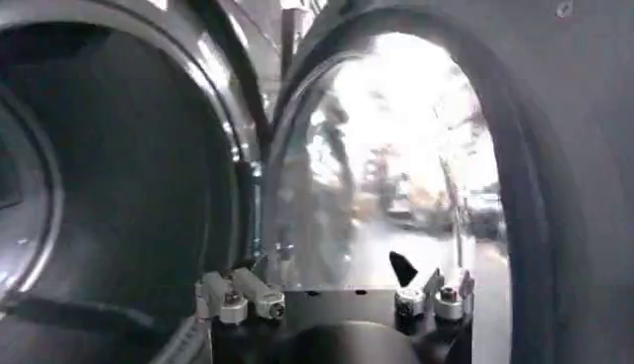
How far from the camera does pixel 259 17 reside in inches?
22.29
